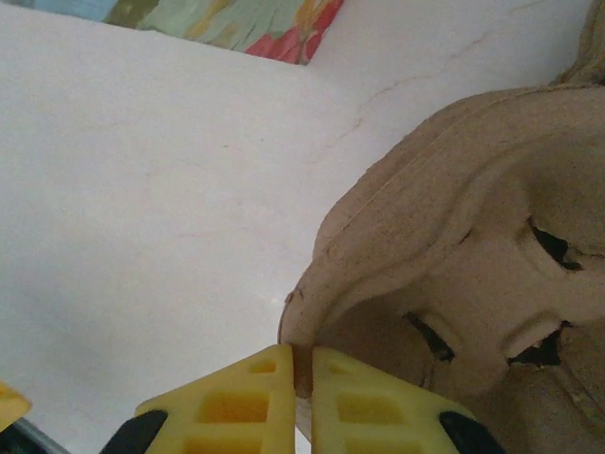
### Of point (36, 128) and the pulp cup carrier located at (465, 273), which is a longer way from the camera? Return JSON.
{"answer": "point (36, 128)"}

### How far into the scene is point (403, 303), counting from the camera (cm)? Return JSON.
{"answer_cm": 11.9}

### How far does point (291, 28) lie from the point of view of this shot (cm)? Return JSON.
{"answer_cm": 16.9}

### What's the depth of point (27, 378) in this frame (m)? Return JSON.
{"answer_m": 0.369}

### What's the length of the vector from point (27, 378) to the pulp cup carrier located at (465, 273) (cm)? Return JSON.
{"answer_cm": 41.3}

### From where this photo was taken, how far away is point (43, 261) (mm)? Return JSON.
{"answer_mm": 326}

